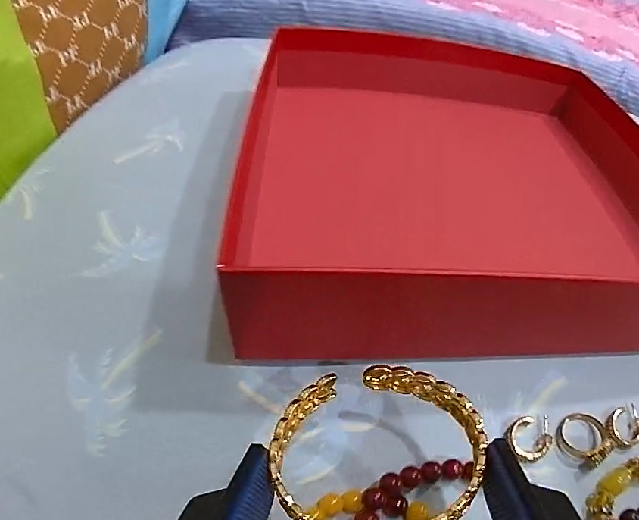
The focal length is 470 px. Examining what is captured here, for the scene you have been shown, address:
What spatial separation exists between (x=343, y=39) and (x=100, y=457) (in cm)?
29.5

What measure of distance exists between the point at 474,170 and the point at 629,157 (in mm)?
113

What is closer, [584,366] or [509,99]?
[584,366]

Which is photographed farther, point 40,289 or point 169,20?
point 169,20

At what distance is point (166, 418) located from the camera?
0.153 m

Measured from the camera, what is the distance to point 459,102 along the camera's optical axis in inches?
13.19

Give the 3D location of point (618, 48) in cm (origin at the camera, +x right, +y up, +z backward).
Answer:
(38.6, 30.4, -48.9)

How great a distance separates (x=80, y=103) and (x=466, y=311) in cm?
32.0

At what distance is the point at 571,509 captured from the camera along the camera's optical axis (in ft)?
0.232

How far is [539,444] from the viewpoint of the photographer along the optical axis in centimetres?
14.8

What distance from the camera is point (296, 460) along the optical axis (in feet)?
0.474

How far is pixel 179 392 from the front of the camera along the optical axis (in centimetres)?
16.0

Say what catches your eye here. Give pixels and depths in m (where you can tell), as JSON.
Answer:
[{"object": "red box", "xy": [488, 322], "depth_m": 0.153}, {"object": "ring", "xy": [575, 440]}]

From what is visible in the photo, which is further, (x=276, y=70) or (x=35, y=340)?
(x=276, y=70)

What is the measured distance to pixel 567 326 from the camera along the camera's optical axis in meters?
0.157

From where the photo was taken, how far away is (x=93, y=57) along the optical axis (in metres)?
0.311

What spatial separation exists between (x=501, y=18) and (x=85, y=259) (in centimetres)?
48.7

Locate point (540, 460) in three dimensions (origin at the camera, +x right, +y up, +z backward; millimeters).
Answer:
(81, -72, -145)
